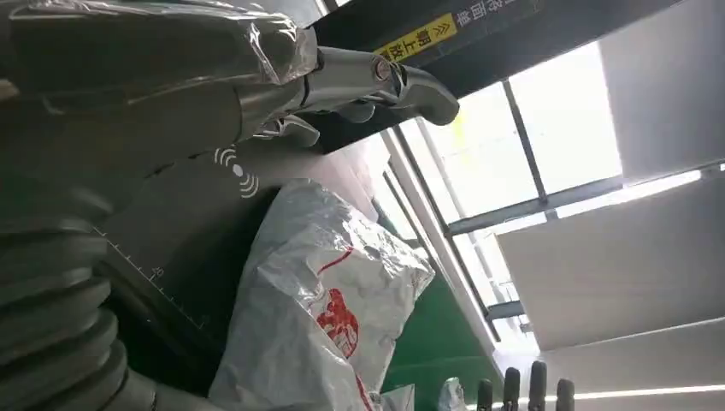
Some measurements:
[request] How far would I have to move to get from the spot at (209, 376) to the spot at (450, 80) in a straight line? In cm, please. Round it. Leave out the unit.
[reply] 41
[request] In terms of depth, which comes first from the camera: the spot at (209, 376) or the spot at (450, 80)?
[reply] spot at (209, 376)
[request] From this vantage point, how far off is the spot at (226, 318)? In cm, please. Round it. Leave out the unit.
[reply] 31
